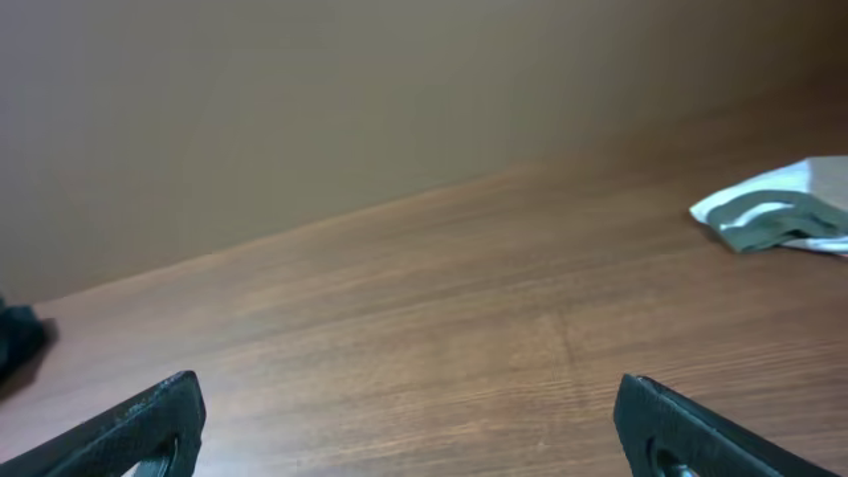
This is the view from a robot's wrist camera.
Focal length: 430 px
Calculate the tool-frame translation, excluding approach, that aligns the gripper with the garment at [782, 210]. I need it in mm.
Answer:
288 mm right, then 50 mm down
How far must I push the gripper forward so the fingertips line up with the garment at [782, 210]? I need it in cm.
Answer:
roughly 24.9 cm
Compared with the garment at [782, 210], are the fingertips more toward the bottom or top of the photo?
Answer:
bottom
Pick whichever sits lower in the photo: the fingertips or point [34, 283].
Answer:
the fingertips
